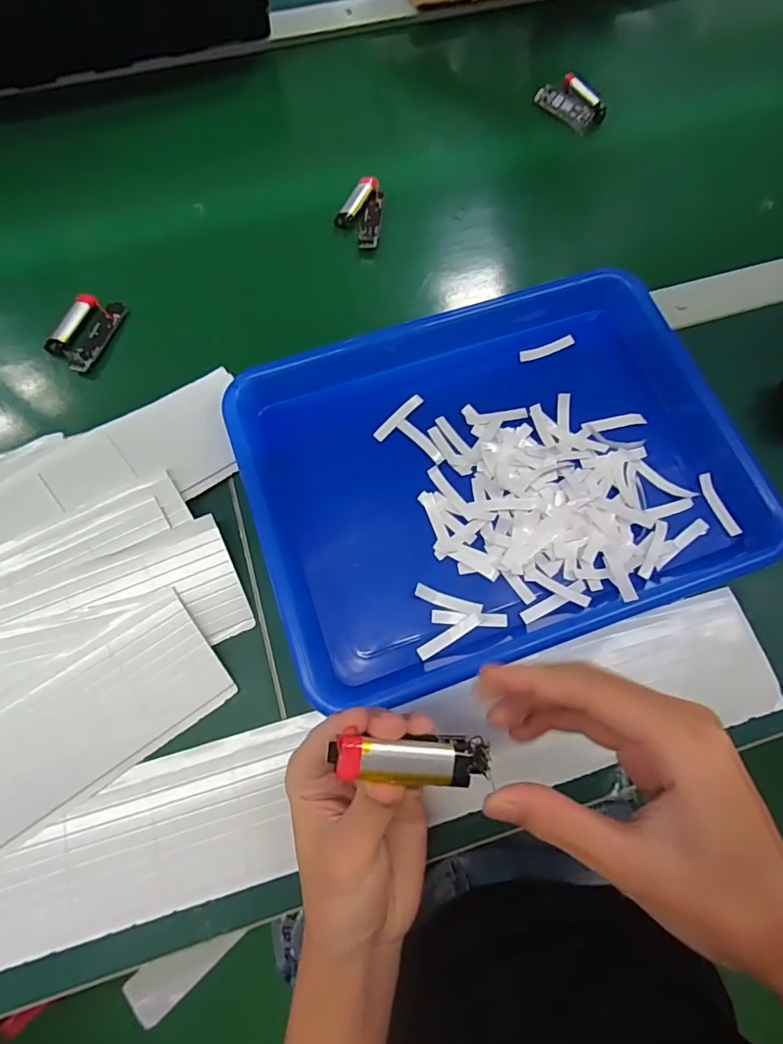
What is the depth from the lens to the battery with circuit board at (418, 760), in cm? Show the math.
Edge pixels: (326, 759), (489, 763)
Physical size across the line of sight ≈ 6.7 cm
Size in the image = √((489 − 326)² + (763 − 759)²) = 163 px
Focal length ≈ 520 px
Depth = focal length × physical size / size in the image = 520 × 6.7 / 163 = 21.4 cm
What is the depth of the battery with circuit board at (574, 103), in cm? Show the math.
Edge pixels: (541, 87), (600, 125)
Physical size across the line of sight ≈ 6.8 cm
Size in the image = √((600 − 541)² + (125 − 87)²) = 70 px
Depth = focal length × physical size / size in the image = 520 × 6.8 / 70 = 50.5 cm
